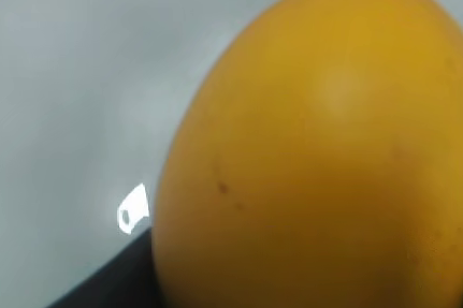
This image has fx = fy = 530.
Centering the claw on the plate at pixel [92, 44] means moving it 7.4 cm to the left and 3.7 cm up.
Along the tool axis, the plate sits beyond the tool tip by 7.4 cm.
